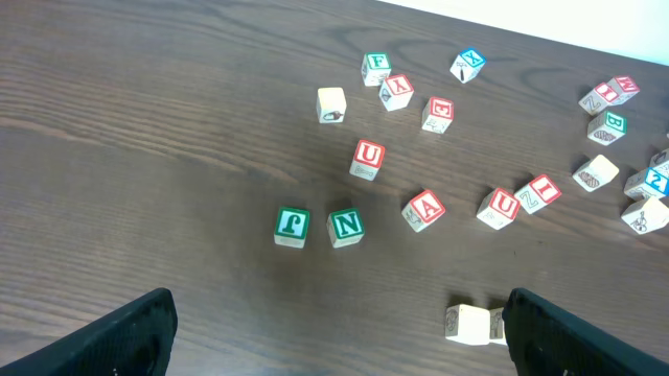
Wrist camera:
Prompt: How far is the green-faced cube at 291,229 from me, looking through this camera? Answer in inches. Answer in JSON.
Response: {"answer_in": 12.9}

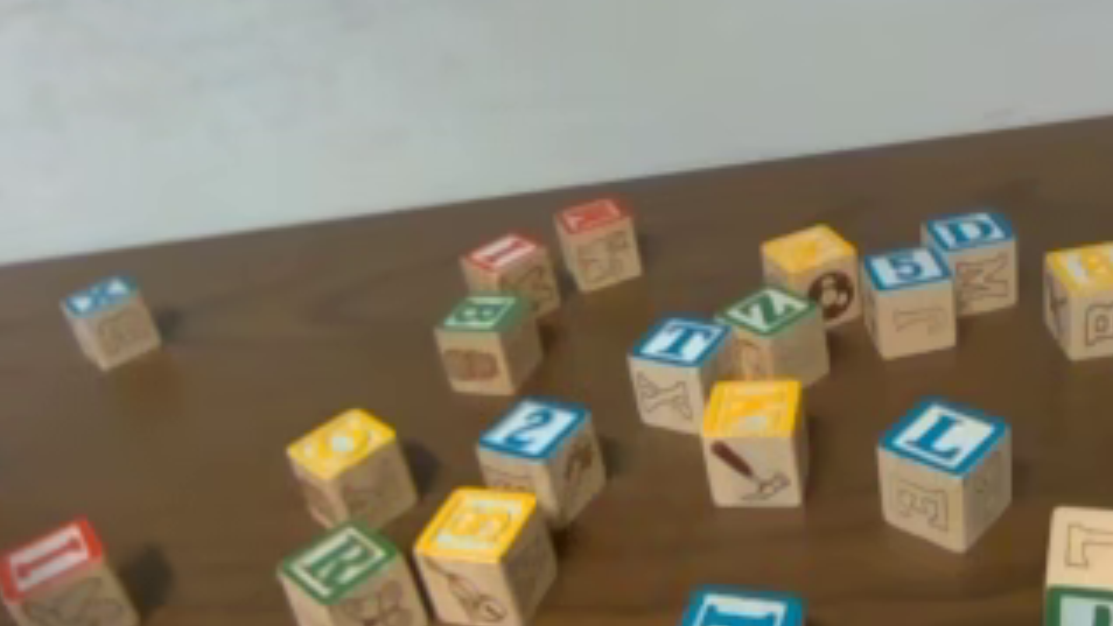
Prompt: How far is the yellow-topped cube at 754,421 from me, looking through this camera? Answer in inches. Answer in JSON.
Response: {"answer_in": 14.4}

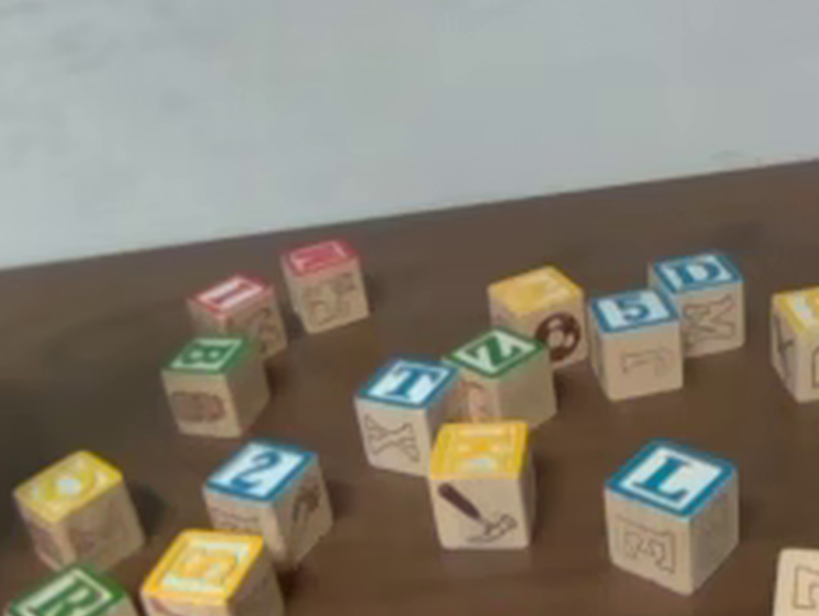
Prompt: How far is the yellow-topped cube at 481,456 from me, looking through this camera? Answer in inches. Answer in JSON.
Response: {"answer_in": 14.5}

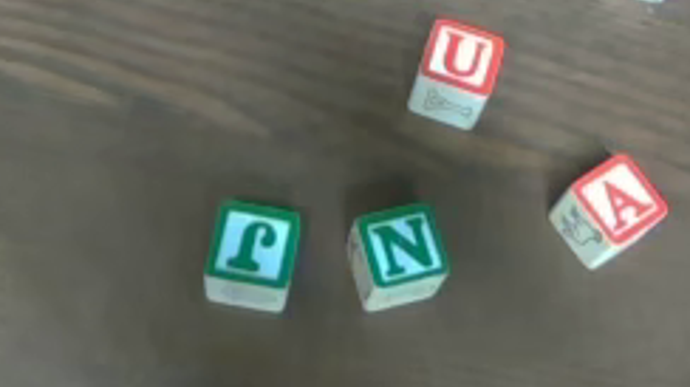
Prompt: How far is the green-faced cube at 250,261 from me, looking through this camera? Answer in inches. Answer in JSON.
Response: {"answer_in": 12.8}

